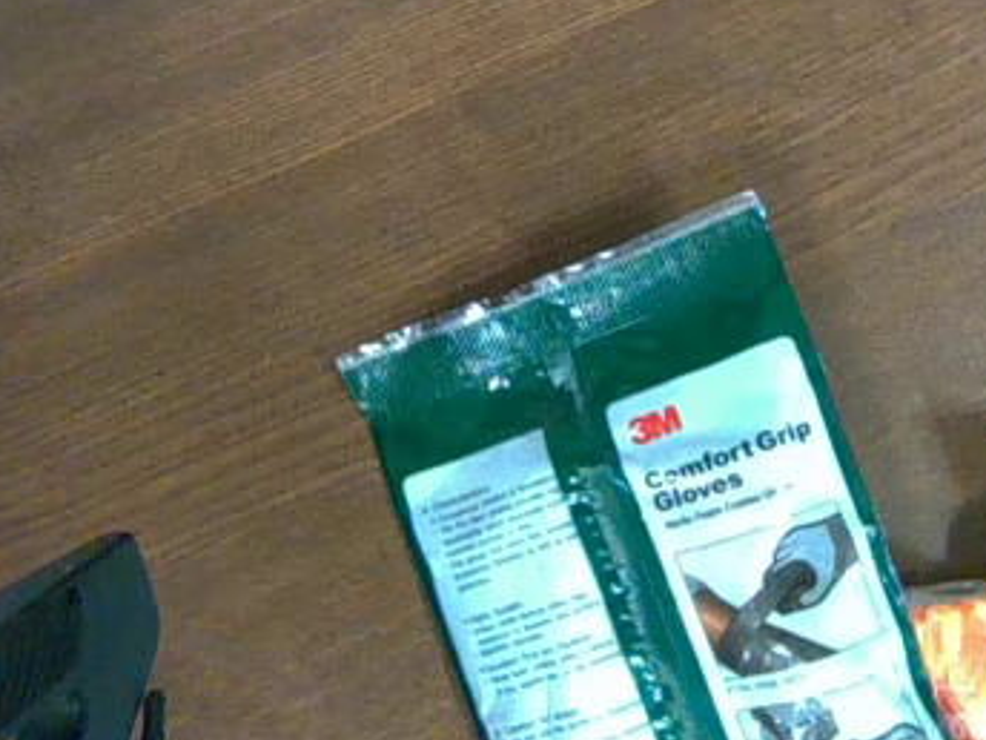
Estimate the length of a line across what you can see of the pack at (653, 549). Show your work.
Actual size ~ 13.2 cm
Edges: (444, 627), (858, 474)
Apparent size = sqrt((858 - 444)**2 + (627 - 474)**2) = 441 px
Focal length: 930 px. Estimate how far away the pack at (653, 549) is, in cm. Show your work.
Depth = focal length * actual size / apparent size = 930 * 13.2 / 441 = 27.8 cm
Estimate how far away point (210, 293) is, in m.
0.308
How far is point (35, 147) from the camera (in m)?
0.314
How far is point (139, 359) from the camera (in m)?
0.305
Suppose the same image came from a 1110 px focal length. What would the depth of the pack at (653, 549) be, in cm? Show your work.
Depth = focal length * actual size / apparent size = 1110 * 13.2 / 441 = 33.2 cm
